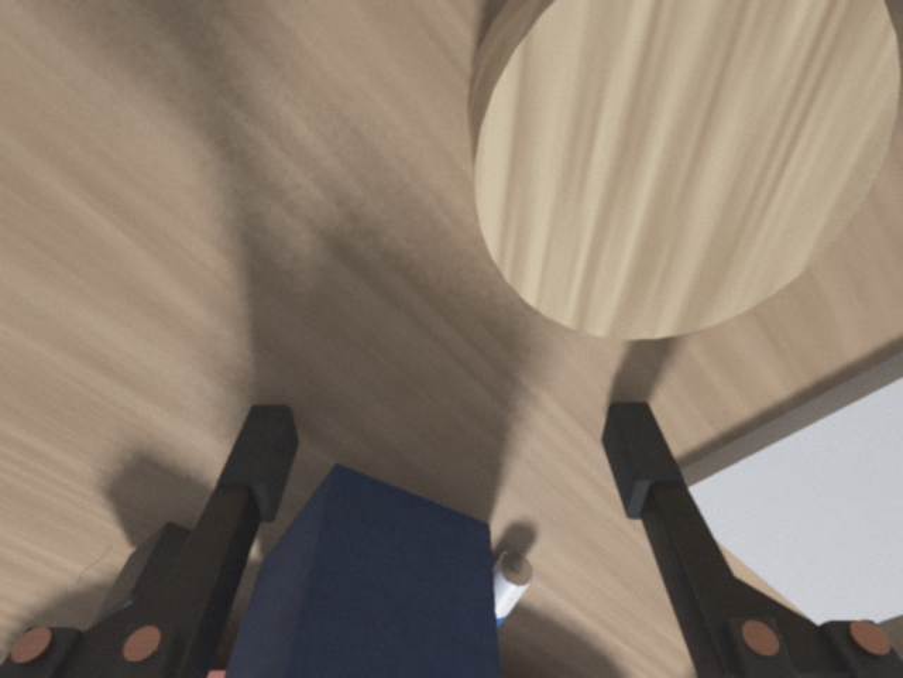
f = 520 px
right of the claw: the battery near 510,581? -> Yes
The gripper must shift which way to line up with the block near 371,591, left or right? Tell me briefly. -> Hmm, left.
If the gripper were to line up with the cylinder near 673,150, would it shift left or right? Tell me briefly. -> Going by the photo, right.
